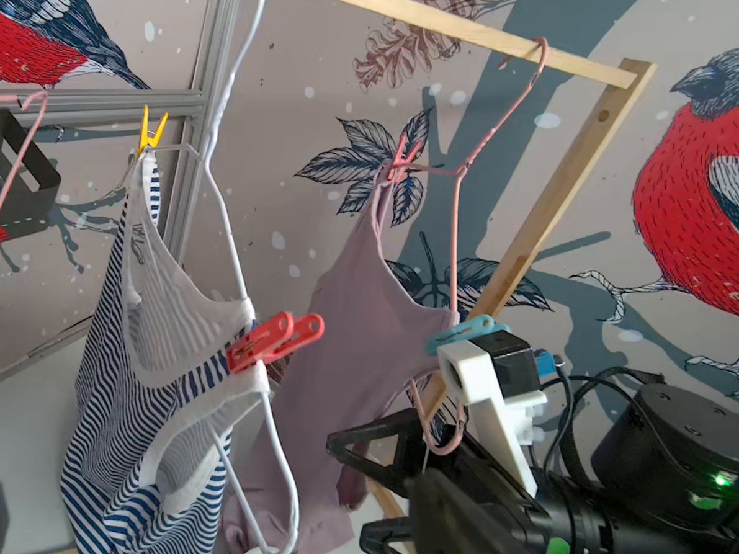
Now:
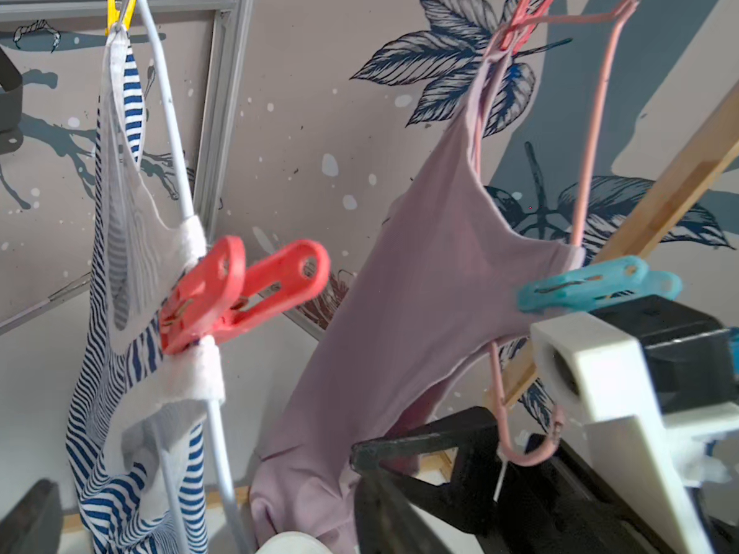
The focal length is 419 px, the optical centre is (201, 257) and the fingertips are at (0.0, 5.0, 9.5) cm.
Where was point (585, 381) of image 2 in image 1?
[464, 379]
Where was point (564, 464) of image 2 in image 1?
[463, 442]
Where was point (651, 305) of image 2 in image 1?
[496, 335]
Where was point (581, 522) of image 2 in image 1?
[469, 470]
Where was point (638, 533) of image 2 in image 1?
[499, 473]
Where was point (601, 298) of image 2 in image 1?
[471, 336]
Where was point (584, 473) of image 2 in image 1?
[474, 445]
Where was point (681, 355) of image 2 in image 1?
[511, 362]
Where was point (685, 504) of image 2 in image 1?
[520, 453]
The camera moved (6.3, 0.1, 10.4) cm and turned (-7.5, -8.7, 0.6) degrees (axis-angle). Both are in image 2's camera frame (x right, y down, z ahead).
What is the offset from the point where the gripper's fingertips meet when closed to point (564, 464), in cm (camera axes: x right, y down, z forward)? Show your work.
Match in image 1: (463, 442)
Lens distortion: small
With the camera's turn undone = (463, 442) rotated by (7.5, 8.7, -0.6) degrees = (547, 393)
Shift in y = 393 - 464 = -71 px
Pixels from centre = 393 - 257 = 136 px
Depth = (focal length × move down - pixels from centre × move ahead) / shift = (419 × 0.1 - 136 × 10.4) / (-71) = (41.9 - 1414.4) / (-71) = -1372.5 / (-71) = 19.3 cm
Right of the camera ≈ 16.8 cm
Down from the camera ≈ 9.0 cm
From the fingertips = (right, down, depth) - fingertips = (16.8, 9.0, 19.3) - (0.0, 5.0, 9.5) = (16.8, 4.0, 9.8) cm
Between the fingers? no
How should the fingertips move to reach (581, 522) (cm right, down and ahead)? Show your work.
Match in image 1: (469, 470)
Lens distortion: small
With the camera's turn undone = (469, 470) rotated by (7.5, 8.7, -0.6) degrees = (551, 422)
Shift in y = 422 - 522 = -100 px
Pixels from centre = 422 - 257 = 165 px
Depth = (focal length × move down - pixels from centre × move ahead) / shift = (419 × 0.1 - 165 × 10.4) / (-100) = (41.9 - 1716) / (-100) = -1674.1 / (-100) = 16.7 cm
Right of the camera ≈ 15.2 cm
Down from the camera ≈ 9.9 cm
From the fingertips = (right, down, depth) - fingertips = (15.2, 9.9, 16.7) - (0.0, 5.0, 9.5) = (15.2, 4.9, 7.2) cm
Between the fingers? no
